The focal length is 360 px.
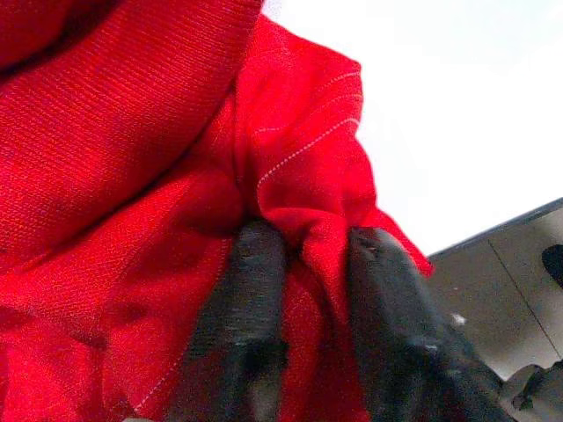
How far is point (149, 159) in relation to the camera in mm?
78

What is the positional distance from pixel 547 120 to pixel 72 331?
15.2 centimetres

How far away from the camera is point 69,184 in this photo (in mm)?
71

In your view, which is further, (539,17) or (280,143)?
(539,17)

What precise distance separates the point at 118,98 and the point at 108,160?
1.2 centimetres

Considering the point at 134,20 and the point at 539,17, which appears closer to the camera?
the point at 134,20

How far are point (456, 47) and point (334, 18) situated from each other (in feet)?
0.153

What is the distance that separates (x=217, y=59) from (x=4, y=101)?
0.135ft

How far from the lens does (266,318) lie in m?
0.060

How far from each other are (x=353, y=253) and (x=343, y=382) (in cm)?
2.9

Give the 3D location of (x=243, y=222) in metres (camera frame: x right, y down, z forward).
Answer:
(-0.011, 0.003, 0.095)

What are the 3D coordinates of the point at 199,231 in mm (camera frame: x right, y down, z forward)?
(-21, 5, 88)

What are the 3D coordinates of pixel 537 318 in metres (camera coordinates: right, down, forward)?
(0.511, 0.219, 0.721)

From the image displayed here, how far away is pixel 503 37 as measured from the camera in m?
0.129

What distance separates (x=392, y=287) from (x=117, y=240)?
2.28 inches

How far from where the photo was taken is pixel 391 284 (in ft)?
0.220

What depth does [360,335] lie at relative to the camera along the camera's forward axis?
0.070m

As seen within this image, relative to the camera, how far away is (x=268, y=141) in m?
0.088

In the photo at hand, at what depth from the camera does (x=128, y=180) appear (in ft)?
0.253

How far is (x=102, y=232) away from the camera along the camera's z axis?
0.258 feet
